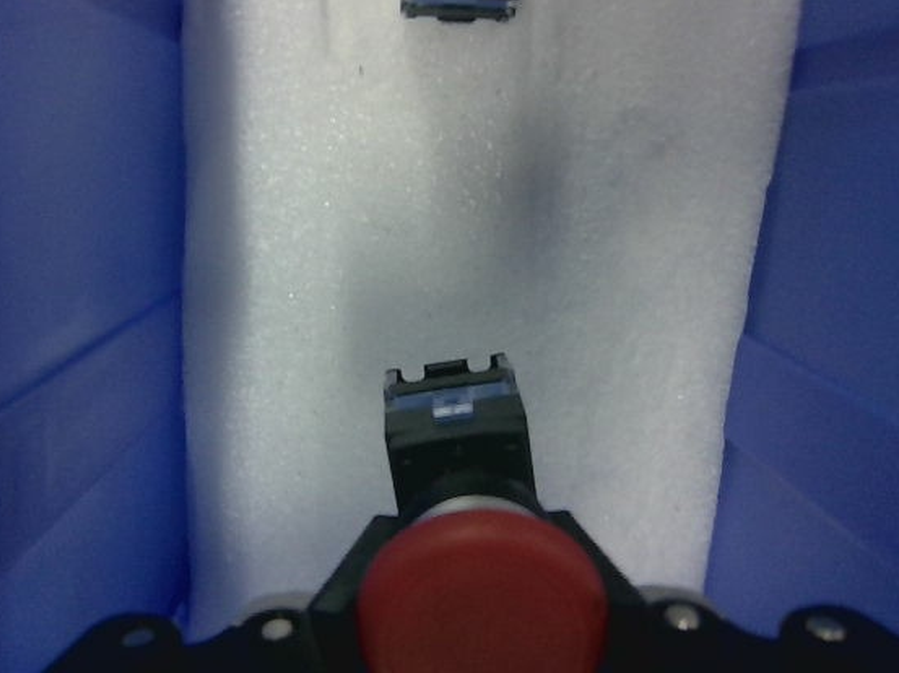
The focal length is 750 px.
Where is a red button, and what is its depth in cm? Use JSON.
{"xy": [478, 590], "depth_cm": 11.1}
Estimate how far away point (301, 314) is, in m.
0.22
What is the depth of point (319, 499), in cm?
22.9
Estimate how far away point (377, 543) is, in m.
0.13
